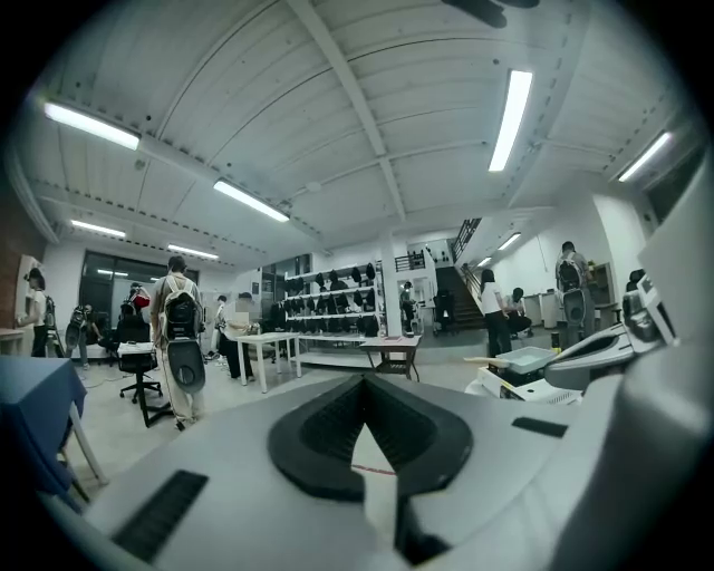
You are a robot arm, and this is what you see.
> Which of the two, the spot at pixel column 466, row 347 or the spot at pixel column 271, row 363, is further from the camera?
the spot at pixel column 271, row 363
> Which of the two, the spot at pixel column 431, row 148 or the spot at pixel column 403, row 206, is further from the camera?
the spot at pixel column 403, row 206
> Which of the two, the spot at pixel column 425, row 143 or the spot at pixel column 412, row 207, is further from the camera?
the spot at pixel column 412, row 207
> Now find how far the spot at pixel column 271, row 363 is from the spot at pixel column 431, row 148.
approximately 4.51 m
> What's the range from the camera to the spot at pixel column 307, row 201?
approximately 2.51 m
